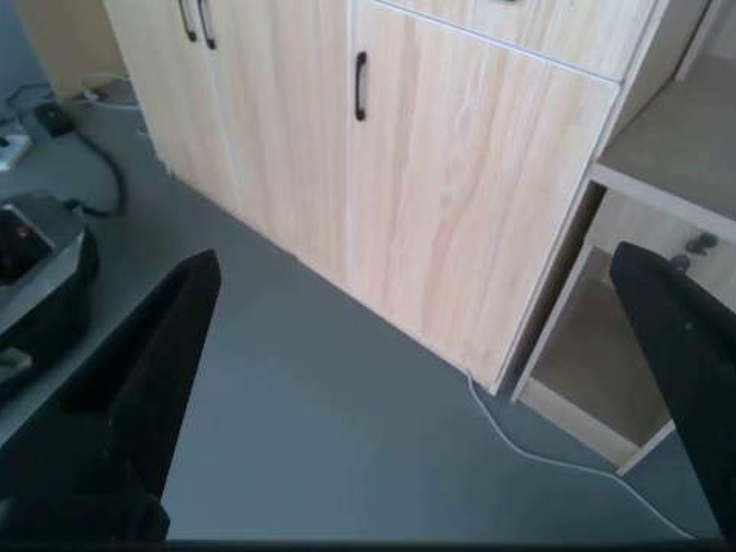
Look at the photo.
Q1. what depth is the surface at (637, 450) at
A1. 92.5 cm

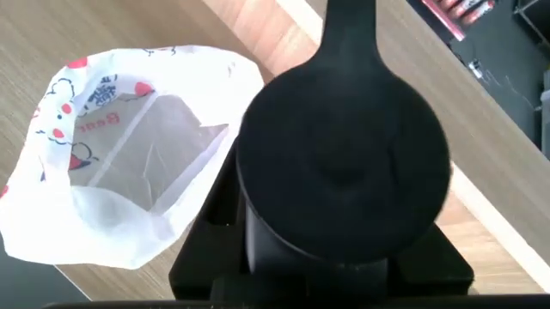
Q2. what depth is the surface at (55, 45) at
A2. 36.6 cm

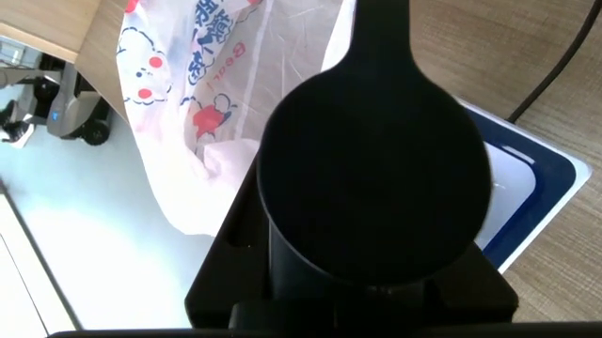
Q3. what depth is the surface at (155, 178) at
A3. 29.2 cm

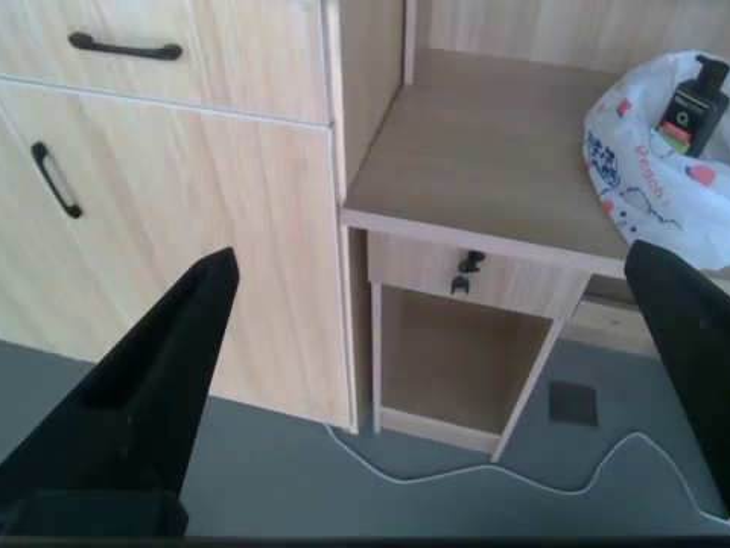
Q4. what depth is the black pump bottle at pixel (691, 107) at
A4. 57.6 cm

